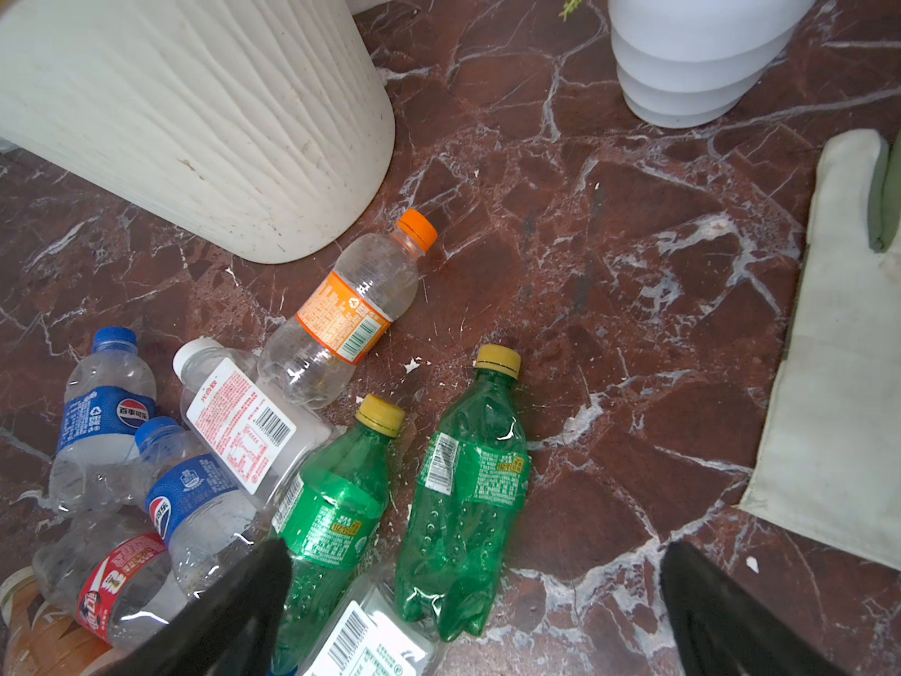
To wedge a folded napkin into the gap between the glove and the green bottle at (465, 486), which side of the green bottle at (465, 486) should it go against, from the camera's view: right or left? right
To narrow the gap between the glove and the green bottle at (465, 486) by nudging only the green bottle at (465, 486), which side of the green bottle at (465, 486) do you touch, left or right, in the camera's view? left
